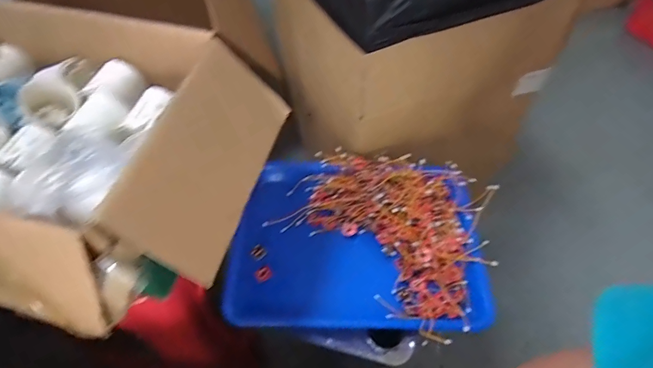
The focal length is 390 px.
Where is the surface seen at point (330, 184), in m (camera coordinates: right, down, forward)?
(0.006, 0.000, 0.589)

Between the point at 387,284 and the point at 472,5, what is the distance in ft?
1.279

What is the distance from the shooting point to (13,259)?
0.985 feet

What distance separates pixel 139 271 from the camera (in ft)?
0.981

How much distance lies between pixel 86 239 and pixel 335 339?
12.94 inches

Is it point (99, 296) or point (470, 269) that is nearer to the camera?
point (99, 296)

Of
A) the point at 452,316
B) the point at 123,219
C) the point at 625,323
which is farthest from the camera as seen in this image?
the point at 452,316

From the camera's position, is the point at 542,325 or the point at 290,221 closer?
the point at 290,221

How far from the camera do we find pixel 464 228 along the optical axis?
1.872ft

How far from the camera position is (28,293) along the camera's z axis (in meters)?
0.318

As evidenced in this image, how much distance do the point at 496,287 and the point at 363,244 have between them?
1.592 feet

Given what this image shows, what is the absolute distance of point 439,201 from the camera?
0.589 m

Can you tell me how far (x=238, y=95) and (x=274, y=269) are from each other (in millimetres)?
257

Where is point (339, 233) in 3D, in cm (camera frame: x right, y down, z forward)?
(2.0, 7.2, 57.8)

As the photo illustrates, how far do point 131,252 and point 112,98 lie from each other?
8.22 inches

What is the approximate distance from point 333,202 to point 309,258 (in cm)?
9.1

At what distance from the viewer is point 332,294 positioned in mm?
530

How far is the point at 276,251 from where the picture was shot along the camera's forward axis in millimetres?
559

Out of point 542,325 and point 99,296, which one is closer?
point 99,296

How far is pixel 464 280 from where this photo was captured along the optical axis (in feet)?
1.710

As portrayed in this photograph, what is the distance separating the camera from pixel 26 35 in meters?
0.471

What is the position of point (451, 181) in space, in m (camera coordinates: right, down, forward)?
(0.186, -0.004, 0.589)

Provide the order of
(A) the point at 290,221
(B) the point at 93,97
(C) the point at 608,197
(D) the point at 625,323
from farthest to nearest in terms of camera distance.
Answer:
(C) the point at 608,197, (A) the point at 290,221, (B) the point at 93,97, (D) the point at 625,323
